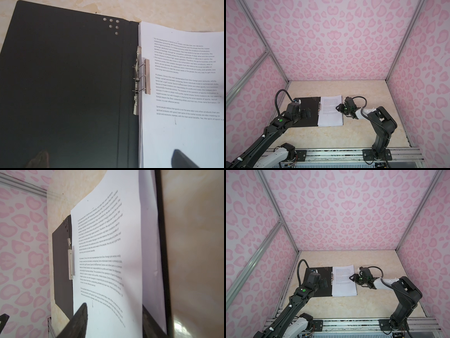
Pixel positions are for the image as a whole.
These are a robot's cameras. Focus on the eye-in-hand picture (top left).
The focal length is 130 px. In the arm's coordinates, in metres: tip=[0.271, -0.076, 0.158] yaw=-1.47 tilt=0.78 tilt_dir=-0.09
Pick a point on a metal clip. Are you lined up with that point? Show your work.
Metal clip: at (138, 79)
Spot straight below the gripper: (92, 139)
Error right in the picture ~ 0.091 m
Error up in the picture ~ 0.107 m
Picture right, in the arm's axes = (cos(yaw), sin(yaw)) = (cos(-1.47), sin(-1.47)) = (0.101, -0.995)
Picture up, in the arm's axes = (-sin(yaw), cos(yaw)) = (0.995, 0.101)
Move = error right * picture right + error up * picture up = 0.091 * (0.101, -0.995) + 0.107 * (0.995, 0.101) = (0.116, -0.080) m
Goal = tip + move = (0.271, -0.076) + (0.116, -0.080) = (0.387, -0.156) m
Length of the move = sqrt(0.116**2 + (-0.080)**2) = 0.141 m
Lined up (within 0.02 m)? 0.141 >= 0.02, so no
